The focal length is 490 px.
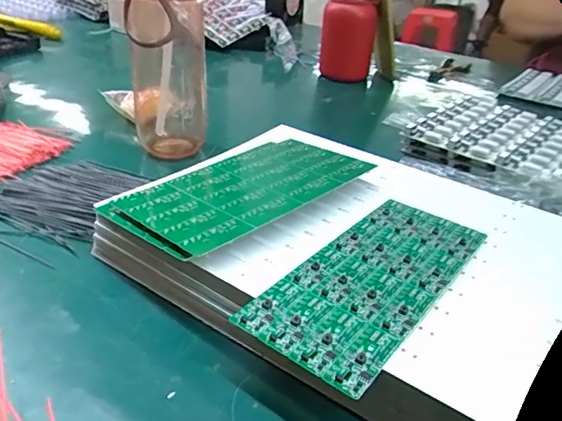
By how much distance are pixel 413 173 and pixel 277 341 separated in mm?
237

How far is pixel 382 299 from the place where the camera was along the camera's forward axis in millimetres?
286

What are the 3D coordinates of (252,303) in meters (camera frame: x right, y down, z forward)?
(-0.016, 0.053, 0.277)

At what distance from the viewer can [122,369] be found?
0.919 feet

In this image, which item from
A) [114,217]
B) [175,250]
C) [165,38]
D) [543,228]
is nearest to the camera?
[175,250]

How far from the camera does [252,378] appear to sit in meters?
0.28

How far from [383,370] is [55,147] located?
42.4 cm

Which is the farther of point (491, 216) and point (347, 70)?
point (347, 70)

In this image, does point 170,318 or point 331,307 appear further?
point 170,318

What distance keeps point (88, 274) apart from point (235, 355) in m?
0.13

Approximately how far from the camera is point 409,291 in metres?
0.29

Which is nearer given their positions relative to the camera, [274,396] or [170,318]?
[274,396]

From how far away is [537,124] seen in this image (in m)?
0.58

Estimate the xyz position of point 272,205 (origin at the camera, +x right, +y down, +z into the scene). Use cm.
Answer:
(-0.6, -0.3, 34.5)

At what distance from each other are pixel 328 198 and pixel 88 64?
84.7 cm

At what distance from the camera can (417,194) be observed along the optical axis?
0.40 m

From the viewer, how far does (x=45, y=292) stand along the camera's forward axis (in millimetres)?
333

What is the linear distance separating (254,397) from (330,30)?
2.535ft

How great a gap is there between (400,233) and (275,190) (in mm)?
97

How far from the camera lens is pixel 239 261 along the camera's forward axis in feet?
1.03

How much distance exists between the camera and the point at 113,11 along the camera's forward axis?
998mm

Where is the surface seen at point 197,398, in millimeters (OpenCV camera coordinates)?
(-46, 102, 265)

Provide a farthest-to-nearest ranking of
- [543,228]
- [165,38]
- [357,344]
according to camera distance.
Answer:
[165,38], [543,228], [357,344]
